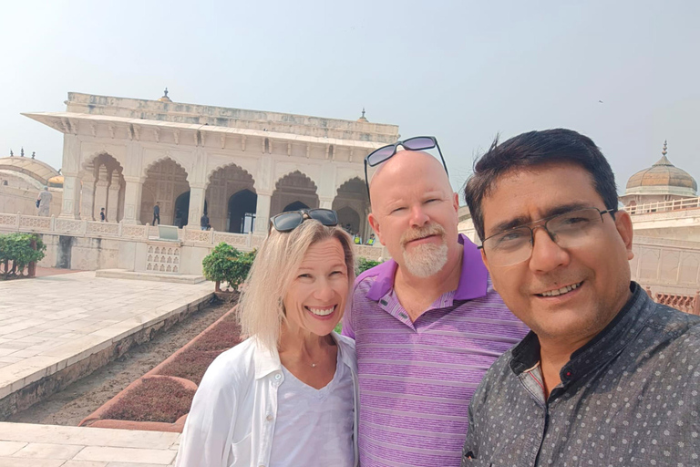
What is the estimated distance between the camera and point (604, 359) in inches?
31.0

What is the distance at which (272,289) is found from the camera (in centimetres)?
137

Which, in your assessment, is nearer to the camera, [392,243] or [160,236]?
[392,243]

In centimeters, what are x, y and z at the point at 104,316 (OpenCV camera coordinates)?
(-372, 126, 650)

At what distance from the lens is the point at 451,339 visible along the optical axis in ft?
4.50

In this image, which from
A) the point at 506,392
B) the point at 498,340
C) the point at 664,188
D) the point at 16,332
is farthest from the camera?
the point at 664,188

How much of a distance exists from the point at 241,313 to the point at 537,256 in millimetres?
1127

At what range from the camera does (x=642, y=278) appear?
13266 mm

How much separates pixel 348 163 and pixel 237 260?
8.32 metres

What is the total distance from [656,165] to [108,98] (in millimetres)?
31874

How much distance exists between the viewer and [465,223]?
20.2 m

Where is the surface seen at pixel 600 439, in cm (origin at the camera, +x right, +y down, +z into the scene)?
(43, 36, 74)

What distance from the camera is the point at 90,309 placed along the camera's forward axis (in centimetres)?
705

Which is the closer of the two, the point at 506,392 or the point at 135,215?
the point at 506,392

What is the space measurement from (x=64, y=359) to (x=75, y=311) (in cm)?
305

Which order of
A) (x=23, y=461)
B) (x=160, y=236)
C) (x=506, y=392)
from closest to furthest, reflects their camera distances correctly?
(x=506, y=392) → (x=23, y=461) → (x=160, y=236)

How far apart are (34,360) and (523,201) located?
191 inches

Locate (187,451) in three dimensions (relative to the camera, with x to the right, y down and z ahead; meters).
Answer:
(-0.45, 0.59, 1.17)

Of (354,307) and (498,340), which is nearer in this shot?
(498,340)

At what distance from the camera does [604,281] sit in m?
0.80

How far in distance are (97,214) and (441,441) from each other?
69.2 ft

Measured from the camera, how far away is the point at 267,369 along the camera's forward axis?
1275 mm

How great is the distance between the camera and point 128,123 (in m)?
15.3
